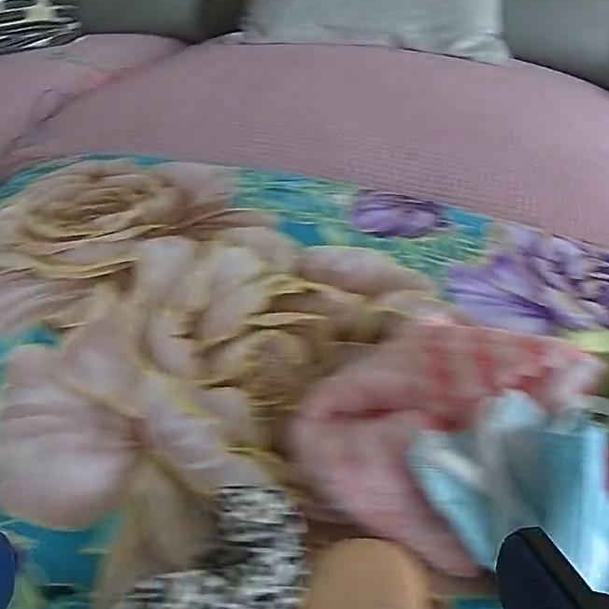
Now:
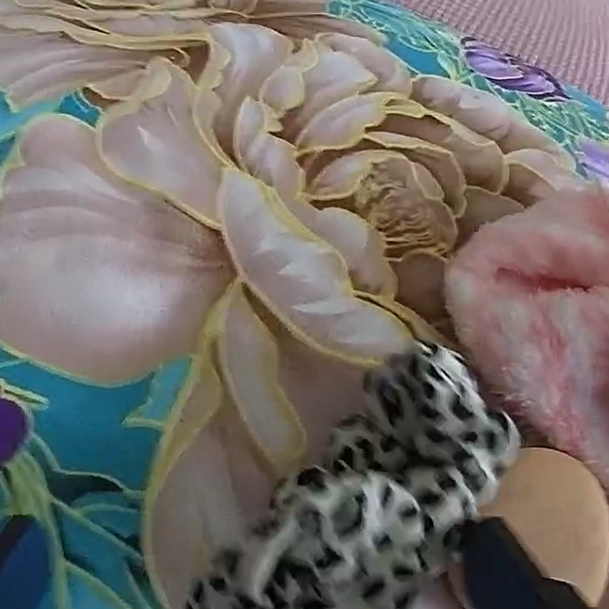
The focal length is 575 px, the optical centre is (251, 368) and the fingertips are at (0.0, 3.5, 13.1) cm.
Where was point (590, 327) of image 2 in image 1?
[385, 445]
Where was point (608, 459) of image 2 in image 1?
[422, 538]
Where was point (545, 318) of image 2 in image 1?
[352, 446]
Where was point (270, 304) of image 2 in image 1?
[171, 466]
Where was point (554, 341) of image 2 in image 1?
[357, 461]
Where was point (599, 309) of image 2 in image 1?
[391, 430]
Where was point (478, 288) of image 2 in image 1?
[314, 430]
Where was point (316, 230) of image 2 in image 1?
[205, 408]
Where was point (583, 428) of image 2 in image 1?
[393, 519]
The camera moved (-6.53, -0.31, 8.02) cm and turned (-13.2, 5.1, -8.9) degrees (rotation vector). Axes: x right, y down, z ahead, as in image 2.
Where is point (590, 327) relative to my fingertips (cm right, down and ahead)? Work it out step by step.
Match in image 1: (385, 445)
Lens distortion: too large to triangulate
Depth ≈ 14.0 cm
Right of the camera ≈ 9.5 cm
Down from the camera ≈ -1.1 cm
Offset = (right, down, depth) - fingertips = (9.5, -1.1, 14.0) - (0.0, 3.5, 13.1) = (9.5, -4.6, 0.9) cm
Between the fingers? no
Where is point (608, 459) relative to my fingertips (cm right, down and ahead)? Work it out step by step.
Match in image 1: (422, 538)
Lens distortion: too large to triangulate
Depth ≈ 14.2 cm
Right of the camera ≈ 10.3 cm
Down from the camera ≈ 2.6 cm
Offset = (right, down, depth) - fingertips = (10.3, 2.6, 14.2) - (0.0, 3.5, 13.1) = (10.3, -0.9, 1.1) cm
Between the fingers? no
